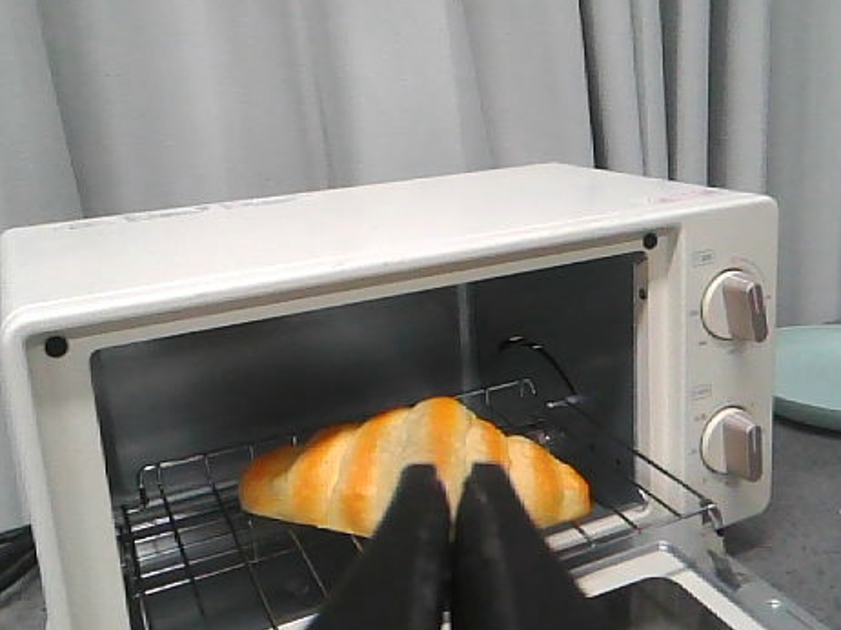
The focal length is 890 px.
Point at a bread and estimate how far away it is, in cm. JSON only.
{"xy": [335, 481], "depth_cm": 40.7}
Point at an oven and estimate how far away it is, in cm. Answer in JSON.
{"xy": [590, 308], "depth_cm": 49.5}
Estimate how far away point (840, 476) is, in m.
0.587
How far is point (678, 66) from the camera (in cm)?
77.1
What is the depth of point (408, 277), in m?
0.375
